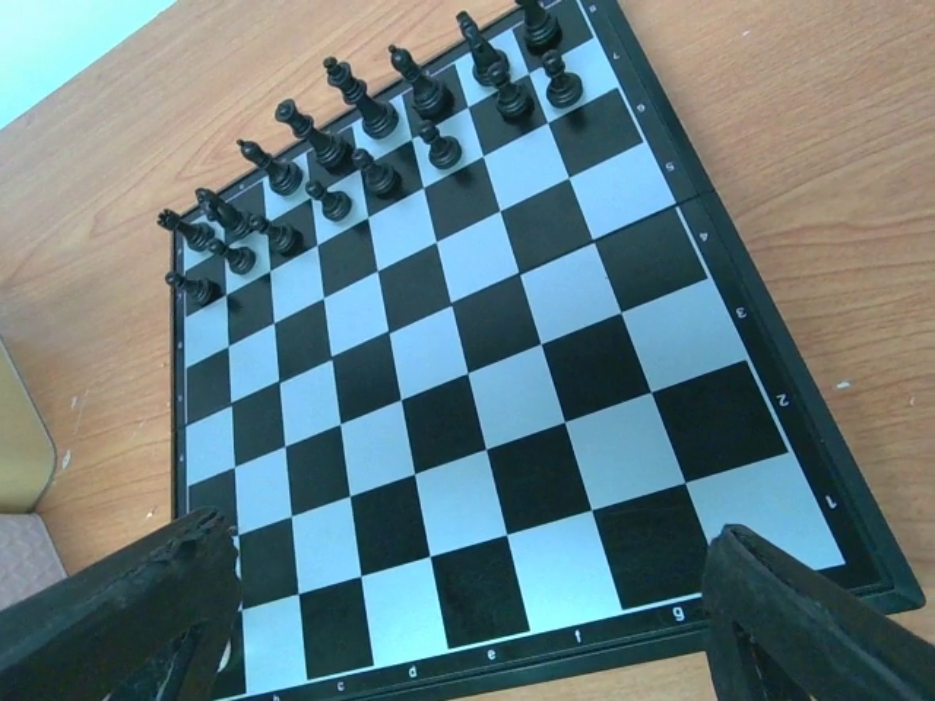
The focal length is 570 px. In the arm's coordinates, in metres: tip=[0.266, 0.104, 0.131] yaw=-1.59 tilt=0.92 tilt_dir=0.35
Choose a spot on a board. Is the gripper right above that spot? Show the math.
Board: pixel (478, 422)
Spot straight below the gripper: (620, 549)
Offset right in the picture ~ -0.050 m
Offset up in the picture ~ 0.047 m
Picture right, in the arm's axes = (cos(yaw), sin(yaw)) = (cos(-1.59), sin(-1.59)) = (-0.019, -1.000)
Picture up, in the arm's axes = (-sin(yaw), cos(yaw)) = (1.000, -0.019)
Move = offset right * picture right + offset up * picture up = -0.050 * (-0.019, -1.000) + 0.047 * (1.000, -0.019) = (0.048, 0.049) m
New position = tip + move = (0.266, 0.104) + (0.048, 0.049) = (0.314, 0.153) m
Distance to move = sqrt(0.048**2 + 0.049**2) = 0.069 m
Lined up (within 0.02 m)? 0.069 >= 0.02, so no
